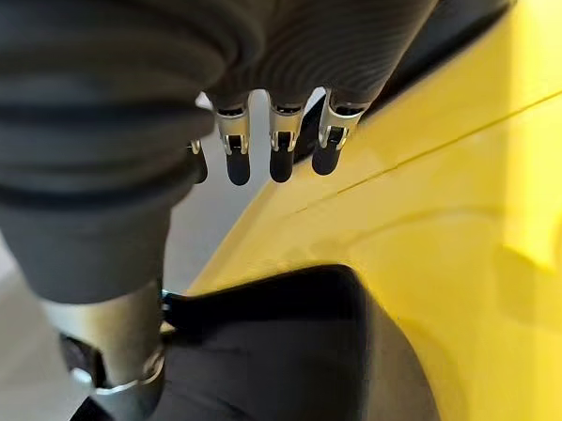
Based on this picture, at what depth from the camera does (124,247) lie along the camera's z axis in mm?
60

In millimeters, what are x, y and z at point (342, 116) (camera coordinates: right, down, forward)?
(26, -40, 132)

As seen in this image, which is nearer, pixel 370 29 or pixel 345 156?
pixel 370 29

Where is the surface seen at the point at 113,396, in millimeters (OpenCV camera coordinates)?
(-45, 50, 75)

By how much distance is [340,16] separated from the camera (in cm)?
7.0

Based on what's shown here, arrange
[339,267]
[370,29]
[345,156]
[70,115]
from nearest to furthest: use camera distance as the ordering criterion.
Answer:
[70,115], [370,29], [339,267], [345,156]

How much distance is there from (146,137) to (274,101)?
0.086 metres

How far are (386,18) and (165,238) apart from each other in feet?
0.234

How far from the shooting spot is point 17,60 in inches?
1.55

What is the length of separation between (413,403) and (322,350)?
0.228ft

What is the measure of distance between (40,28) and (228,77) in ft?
0.167

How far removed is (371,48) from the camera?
80 mm

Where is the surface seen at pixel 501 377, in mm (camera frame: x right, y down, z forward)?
(102, 78, 140)

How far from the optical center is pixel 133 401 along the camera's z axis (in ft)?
0.257

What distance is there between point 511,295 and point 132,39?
195mm

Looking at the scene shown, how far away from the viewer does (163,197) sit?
0.060m

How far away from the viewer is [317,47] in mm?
78

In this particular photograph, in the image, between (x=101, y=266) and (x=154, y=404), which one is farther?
(x=154, y=404)

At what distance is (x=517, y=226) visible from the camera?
0.588 ft

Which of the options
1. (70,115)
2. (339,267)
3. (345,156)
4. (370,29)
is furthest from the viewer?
(345,156)

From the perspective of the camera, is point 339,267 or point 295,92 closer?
point 295,92

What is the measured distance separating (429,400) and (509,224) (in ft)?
0.367

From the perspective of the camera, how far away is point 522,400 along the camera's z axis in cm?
12.8
